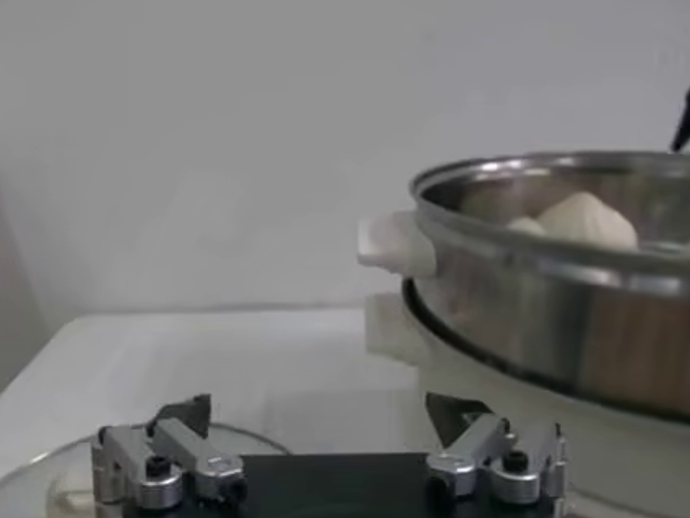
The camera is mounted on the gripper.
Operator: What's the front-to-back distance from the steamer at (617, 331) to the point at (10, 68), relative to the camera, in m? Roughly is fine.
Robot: 0.35m
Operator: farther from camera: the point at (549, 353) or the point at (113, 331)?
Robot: The point at (113, 331)
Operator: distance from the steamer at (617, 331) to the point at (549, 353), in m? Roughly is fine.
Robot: 0.03m
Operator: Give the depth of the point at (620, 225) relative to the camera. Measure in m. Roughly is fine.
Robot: 0.40m
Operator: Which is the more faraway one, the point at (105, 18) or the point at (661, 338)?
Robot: The point at (105, 18)
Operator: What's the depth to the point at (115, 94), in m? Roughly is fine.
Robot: 0.61m
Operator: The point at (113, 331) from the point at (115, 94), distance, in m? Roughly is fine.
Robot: 0.28m
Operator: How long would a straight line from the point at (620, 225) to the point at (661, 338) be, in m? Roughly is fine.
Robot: 0.20m
